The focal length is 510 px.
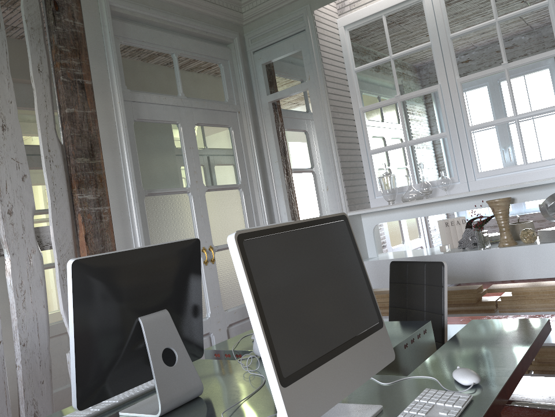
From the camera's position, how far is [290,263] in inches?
46.7

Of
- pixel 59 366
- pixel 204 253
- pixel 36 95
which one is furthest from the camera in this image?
pixel 59 366

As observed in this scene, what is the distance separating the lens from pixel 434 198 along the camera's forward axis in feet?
10.4

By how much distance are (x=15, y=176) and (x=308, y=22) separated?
2.20 meters

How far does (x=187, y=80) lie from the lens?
3.50 m

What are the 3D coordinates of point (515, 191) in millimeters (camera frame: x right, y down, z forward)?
(1432, -103, 3067)

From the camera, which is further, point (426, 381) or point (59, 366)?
point (59, 366)

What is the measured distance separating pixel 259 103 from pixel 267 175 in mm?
557

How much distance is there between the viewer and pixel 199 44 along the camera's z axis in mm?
3606

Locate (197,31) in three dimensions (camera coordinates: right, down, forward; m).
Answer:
(-0.56, -1.25, 3.56)

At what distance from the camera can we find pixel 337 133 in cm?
358

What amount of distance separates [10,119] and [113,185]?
61 centimetres

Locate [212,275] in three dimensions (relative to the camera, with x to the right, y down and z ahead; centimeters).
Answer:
(-43, 44, 340)

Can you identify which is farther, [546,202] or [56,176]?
[546,202]

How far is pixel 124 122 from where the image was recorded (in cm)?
293

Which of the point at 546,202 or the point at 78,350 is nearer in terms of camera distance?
the point at 78,350

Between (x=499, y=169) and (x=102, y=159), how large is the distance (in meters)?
2.42

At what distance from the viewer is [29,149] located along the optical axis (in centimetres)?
411

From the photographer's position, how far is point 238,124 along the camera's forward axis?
3.83m

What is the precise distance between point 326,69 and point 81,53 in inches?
65.3

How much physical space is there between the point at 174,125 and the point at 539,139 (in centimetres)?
230

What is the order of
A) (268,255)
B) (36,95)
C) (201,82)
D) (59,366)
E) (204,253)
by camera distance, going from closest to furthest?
(268,255) → (36,95) → (204,253) → (201,82) → (59,366)

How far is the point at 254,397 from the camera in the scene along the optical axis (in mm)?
1518
